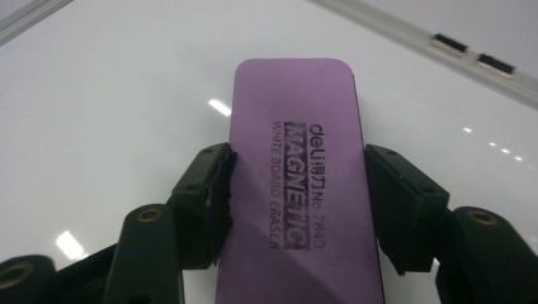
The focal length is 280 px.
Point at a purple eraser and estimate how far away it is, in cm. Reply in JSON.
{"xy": [300, 255], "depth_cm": 7.6}
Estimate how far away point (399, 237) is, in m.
0.07
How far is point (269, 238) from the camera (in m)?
0.08
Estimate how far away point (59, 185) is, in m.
0.13
